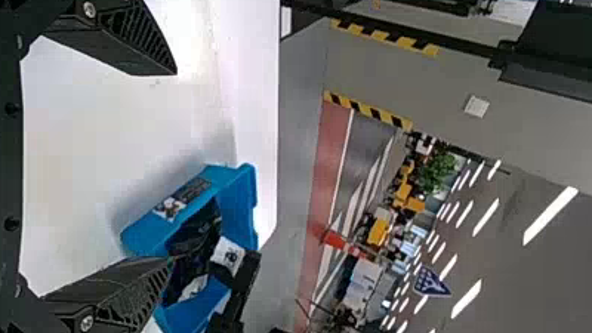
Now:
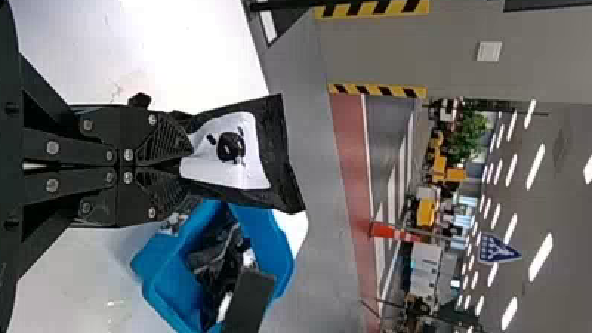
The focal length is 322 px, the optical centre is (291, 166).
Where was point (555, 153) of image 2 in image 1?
[506, 209]
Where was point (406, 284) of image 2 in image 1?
[340, 294]
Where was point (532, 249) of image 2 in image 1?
[461, 291]
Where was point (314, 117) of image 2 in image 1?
[303, 118]
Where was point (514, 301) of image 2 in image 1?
[432, 332]
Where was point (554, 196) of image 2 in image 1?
[493, 248]
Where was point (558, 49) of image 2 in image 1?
[534, 124]
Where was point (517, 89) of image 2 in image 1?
[491, 149]
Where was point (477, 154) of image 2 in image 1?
[439, 191]
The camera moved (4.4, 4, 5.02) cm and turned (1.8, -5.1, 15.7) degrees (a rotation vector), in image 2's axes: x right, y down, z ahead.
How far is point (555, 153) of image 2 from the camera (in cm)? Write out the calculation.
Same point in image 1: (506, 209)
Lens distortion: small
Corrected for the turn = (506, 209) rotated by (-1.8, 5.1, -15.7) degrees = (556, 154)
Disparity in x = 556 - 555 = 1 px, too small to triangulate
Estimated depth ~ 524.0 cm
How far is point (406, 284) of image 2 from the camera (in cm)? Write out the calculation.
Same point in image 1: (340, 294)
Lens distortion: small
Corrected for the turn = (340, 294) rotated by (-1.8, 5.1, -15.7) degrees = (406, 286)
Disparity in y = 286 - 284 = 2 px, too small to triangulate
Estimated depth ~ 819.2 cm
